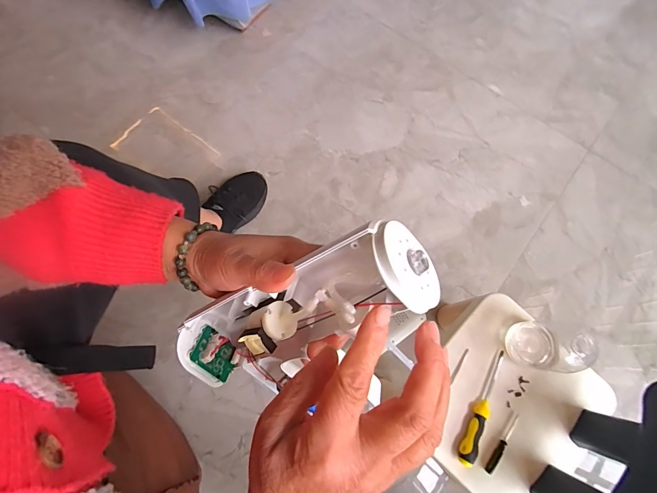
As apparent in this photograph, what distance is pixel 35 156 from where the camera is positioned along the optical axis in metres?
0.261

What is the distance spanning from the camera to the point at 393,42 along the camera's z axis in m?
0.990

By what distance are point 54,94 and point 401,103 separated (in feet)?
2.908

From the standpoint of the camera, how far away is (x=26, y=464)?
0.634 feet

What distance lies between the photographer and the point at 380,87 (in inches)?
37.03

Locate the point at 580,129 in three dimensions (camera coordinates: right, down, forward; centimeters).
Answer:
(63.9, -29.5, 90.9)

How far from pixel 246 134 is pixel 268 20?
1.188 feet

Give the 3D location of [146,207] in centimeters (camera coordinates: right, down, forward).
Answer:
(-14.4, -3.1, 28.3)

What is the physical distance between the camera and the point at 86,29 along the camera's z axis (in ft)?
3.241

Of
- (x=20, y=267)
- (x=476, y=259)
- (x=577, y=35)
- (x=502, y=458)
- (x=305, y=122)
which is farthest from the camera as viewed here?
(x=577, y=35)

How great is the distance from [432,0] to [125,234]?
1142 mm

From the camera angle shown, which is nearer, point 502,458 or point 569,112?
point 502,458

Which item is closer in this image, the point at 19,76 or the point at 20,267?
the point at 20,267

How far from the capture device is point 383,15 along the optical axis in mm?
1018

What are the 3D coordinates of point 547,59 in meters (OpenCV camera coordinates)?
(0.596, -0.508, 0.974)

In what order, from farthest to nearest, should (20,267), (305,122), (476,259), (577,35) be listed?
(577,35) > (305,122) > (476,259) > (20,267)

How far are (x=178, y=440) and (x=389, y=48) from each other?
1.041 m

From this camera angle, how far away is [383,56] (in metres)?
0.974

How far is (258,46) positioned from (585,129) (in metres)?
0.882

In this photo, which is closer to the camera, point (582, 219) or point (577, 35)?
point (582, 219)

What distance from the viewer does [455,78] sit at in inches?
37.26

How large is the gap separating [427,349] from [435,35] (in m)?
1.065

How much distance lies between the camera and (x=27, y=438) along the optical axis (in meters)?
0.202
